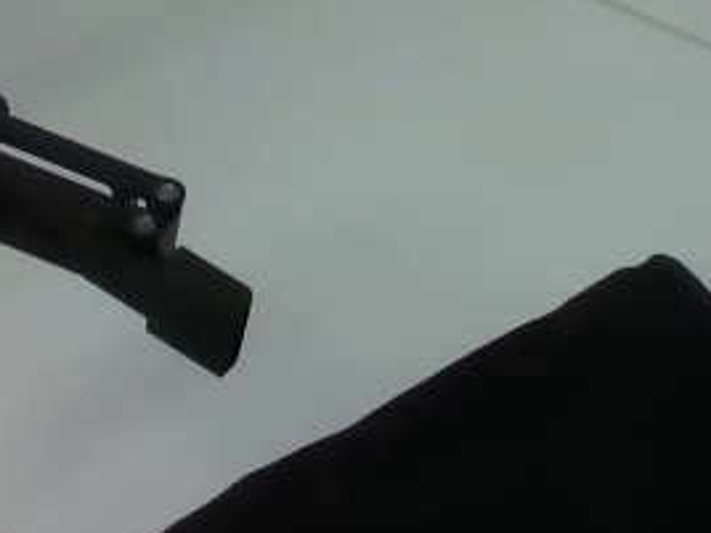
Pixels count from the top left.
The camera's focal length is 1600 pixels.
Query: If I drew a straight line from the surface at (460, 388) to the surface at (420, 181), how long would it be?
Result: 11.2 centimetres
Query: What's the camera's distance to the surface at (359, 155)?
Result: 55.6 centimetres
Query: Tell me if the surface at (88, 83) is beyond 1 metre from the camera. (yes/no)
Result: no
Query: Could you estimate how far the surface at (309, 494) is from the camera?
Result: 42.4 centimetres
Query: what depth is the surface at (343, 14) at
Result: 64.2 centimetres
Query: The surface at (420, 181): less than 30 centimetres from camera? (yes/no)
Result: no
